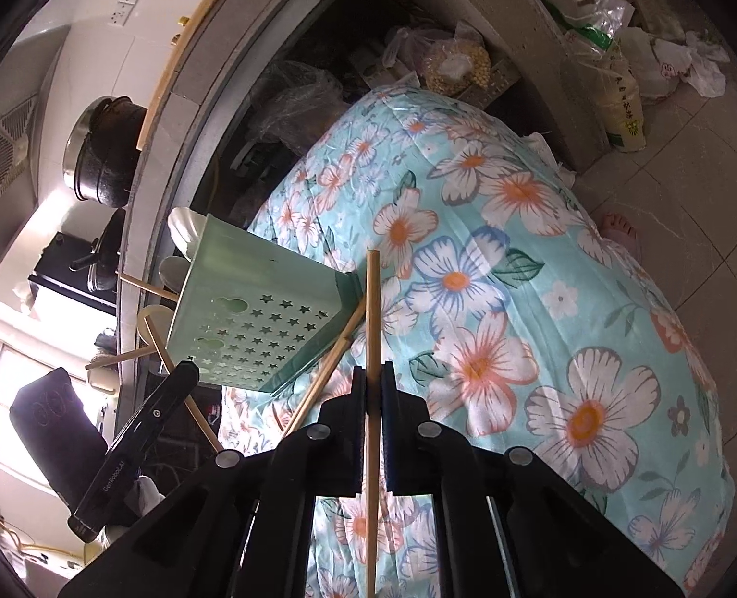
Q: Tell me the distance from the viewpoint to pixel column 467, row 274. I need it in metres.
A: ~0.17 metres.
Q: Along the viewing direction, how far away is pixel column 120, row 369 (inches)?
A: ~31 inches.
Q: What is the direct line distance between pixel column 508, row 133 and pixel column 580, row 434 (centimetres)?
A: ~36 centimetres.
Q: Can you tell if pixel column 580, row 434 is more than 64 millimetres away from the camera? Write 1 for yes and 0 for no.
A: 1
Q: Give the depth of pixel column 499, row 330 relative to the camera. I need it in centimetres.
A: ~14 centimetres.
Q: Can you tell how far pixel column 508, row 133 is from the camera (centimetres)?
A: ~31 centimetres.
